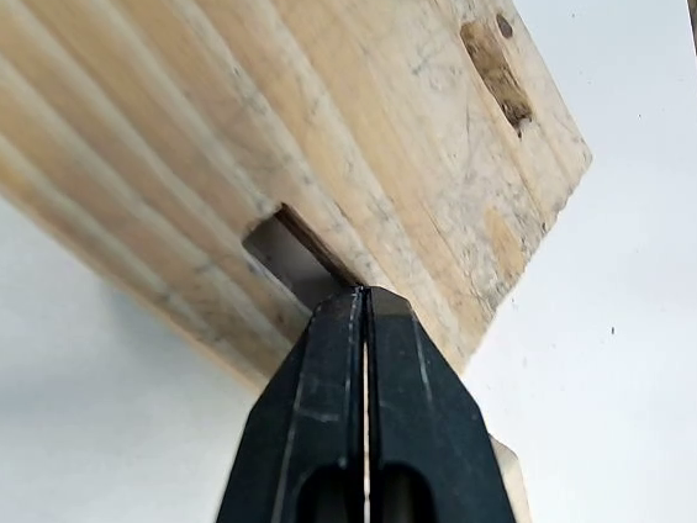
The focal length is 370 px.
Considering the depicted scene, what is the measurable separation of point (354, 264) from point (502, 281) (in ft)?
0.212

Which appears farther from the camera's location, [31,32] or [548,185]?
[548,185]

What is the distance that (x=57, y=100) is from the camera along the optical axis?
7.4 centimetres

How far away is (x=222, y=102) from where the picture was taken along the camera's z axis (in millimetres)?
87

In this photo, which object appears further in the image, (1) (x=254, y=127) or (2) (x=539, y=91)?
(2) (x=539, y=91)

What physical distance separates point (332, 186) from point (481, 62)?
78mm

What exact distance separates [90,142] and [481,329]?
122mm

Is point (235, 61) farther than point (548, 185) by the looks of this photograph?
No

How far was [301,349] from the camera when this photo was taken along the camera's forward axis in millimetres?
73

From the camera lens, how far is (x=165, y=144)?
0.268ft

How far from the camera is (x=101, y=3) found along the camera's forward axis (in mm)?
77

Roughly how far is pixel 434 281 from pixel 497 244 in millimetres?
33

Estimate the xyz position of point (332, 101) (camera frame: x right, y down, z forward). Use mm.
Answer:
(-4, -42, 102)

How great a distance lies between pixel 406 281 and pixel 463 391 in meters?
0.053

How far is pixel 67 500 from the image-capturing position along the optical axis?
0.078 m

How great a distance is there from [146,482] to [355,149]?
97 millimetres

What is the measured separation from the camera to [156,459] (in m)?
0.085

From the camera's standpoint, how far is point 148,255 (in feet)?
0.264

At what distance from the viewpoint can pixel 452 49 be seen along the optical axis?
125mm

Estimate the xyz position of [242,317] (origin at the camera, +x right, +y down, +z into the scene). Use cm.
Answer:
(-2.5, 1.3, 8.7)

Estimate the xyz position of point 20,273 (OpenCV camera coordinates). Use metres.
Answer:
(-0.066, 0.002, 0.077)
